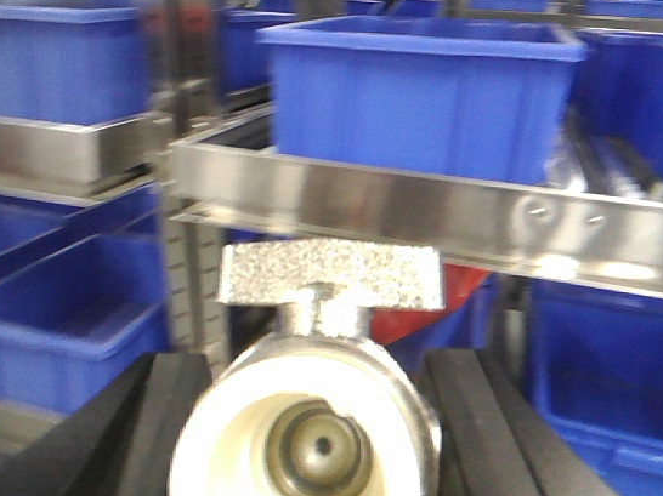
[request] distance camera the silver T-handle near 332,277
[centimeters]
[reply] 13.1 cm
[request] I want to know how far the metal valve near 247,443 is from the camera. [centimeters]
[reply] 10.2 cm
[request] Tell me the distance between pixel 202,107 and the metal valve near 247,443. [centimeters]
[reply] 85.6 cm
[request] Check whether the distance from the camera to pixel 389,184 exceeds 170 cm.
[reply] no
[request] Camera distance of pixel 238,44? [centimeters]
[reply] 119.2 cm
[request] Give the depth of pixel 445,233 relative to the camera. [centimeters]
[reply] 72.8 cm
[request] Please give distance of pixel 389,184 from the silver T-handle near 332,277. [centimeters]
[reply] 59.8 cm
